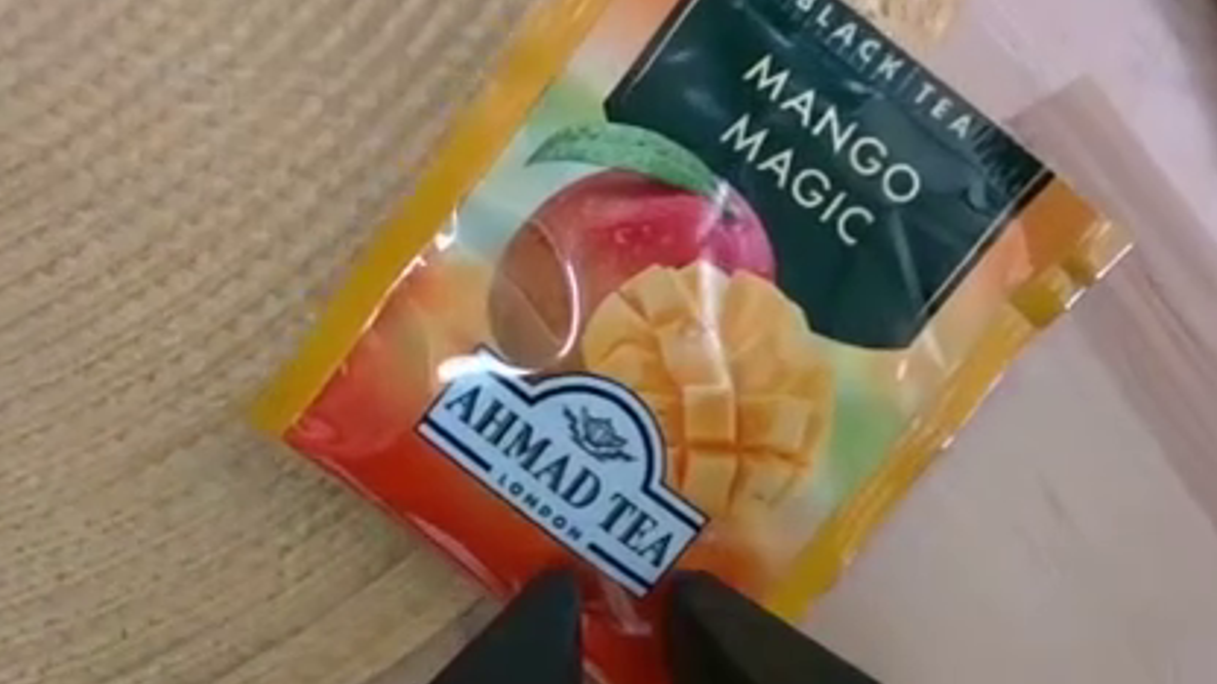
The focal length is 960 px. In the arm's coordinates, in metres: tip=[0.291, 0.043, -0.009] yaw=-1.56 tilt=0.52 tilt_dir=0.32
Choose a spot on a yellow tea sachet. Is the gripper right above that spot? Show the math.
Yellow tea sachet: pixel (721, 264)
Spot straight below the gripper: (639, 626)
Gap right in the image ≈ 0.010 m
Gap up in the image ≈ 0.038 m
Image right, in the arm's axes = (cos(yaw), sin(yaw)) = (cos(-1.56), sin(-1.56)) = (0.011, -1.000)
Image up, in the arm's axes = (-sin(yaw), cos(yaw)) = (1.000, 0.011)
Move = gap right × image right + gap up × image up = 0.010 × (0.011, -1.000) + 0.038 × (1.000, 0.011) = (0.038, -0.010) m
New position = tip + move = (0.291, 0.043) + (0.038, -0.010) = (0.329, 0.033) m
Length of the move = √(0.038² + (-0.010)²) = 0.039 m
Lined up (within 0.02 m)? 0.039 ≥ 0.02, so no
